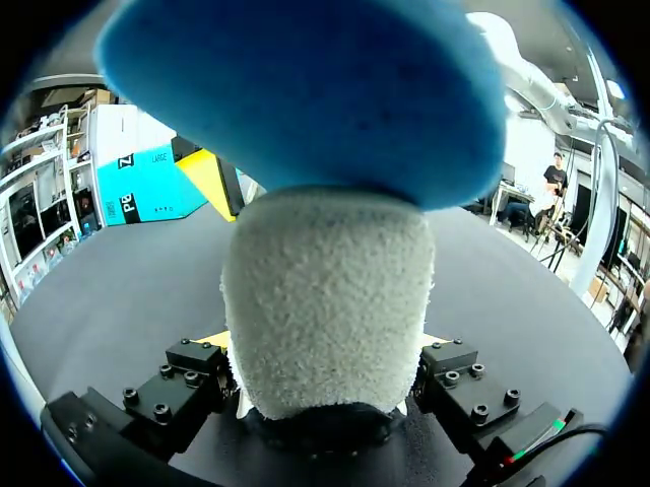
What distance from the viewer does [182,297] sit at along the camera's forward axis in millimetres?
170

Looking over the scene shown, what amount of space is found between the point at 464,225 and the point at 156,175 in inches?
25.46

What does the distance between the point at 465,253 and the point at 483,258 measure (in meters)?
0.034

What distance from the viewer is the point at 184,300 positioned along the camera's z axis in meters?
0.167

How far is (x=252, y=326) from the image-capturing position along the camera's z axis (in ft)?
0.165

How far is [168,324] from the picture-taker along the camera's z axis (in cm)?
13.8

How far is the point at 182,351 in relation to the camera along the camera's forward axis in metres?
0.062

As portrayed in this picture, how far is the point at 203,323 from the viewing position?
0.147 m

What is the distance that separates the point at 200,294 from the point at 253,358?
0.160 meters

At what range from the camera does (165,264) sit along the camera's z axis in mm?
217

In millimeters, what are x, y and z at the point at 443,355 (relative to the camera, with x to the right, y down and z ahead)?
(45, 40, 64)

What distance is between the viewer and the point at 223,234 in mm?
299

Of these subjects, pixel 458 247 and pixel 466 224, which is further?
pixel 466 224

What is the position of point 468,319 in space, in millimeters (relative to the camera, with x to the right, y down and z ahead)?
(135, 65, 159)

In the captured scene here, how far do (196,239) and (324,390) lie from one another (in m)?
0.303

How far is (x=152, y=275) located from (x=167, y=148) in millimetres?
253

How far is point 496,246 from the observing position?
30.7 cm

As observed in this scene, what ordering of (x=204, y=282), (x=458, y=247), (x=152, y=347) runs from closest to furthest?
(x=152, y=347), (x=204, y=282), (x=458, y=247)

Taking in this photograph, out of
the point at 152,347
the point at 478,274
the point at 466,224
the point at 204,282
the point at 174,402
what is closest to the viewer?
the point at 174,402

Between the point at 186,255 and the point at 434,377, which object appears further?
the point at 186,255

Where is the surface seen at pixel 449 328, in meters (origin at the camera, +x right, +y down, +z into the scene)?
(0.107, 0.067, 0.151)

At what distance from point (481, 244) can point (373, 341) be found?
38.0cm

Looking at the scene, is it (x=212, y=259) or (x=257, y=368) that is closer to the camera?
(x=257, y=368)
